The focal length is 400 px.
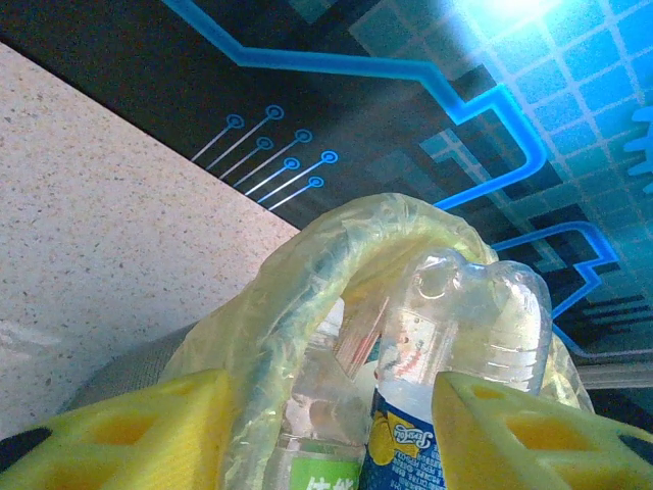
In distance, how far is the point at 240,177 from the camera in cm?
45.3

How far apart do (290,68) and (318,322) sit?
0.271m

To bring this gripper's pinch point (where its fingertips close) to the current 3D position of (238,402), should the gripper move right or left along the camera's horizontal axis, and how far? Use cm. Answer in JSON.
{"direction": "left", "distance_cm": 2.3}

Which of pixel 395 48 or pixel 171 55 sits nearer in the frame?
pixel 395 48

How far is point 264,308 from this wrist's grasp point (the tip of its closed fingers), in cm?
3.3

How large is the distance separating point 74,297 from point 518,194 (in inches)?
17.14

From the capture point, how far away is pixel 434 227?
0.164 m

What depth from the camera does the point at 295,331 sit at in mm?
111

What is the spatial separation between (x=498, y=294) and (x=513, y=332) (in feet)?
0.046

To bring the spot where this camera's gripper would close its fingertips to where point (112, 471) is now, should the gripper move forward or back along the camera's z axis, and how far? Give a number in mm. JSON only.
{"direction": "back", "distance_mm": 37}

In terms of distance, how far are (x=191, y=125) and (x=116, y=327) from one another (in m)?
0.203

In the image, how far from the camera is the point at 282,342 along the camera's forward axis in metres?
0.108

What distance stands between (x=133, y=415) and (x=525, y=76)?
347 mm

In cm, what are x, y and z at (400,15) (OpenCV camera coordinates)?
(5.3, -16.4, 28.2)

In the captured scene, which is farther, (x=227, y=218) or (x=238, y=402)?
(x=227, y=218)

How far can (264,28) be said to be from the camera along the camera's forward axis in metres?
0.302

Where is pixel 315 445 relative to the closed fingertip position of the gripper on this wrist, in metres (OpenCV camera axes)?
(-0.005, 0.038, 0.049)

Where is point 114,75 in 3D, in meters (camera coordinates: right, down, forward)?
(-0.190, -0.152, 0.353)

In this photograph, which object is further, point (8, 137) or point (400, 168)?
point (400, 168)

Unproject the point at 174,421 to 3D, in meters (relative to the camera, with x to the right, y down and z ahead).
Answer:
(-0.025, 0.030, 0.066)

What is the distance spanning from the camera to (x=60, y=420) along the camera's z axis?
0.219 feet

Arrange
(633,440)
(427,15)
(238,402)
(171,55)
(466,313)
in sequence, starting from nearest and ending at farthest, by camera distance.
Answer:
(633,440), (238,402), (466,313), (427,15), (171,55)

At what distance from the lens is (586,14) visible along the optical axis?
0.878ft

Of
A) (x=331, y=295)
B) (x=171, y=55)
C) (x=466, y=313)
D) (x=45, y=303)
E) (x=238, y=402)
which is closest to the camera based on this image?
(x=238, y=402)

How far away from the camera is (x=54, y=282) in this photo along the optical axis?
311 mm

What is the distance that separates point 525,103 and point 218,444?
351 millimetres

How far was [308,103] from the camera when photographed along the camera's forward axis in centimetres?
35.7
